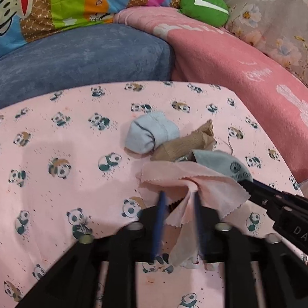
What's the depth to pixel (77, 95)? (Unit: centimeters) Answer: 26.2 cm
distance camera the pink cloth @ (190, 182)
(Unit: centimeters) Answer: 13.9 cm
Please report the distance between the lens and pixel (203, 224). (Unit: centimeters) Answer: 8.0 cm
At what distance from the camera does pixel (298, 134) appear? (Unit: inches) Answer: 12.3 in
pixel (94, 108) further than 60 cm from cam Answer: Nope
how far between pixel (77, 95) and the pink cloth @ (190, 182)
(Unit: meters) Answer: 0.249 m
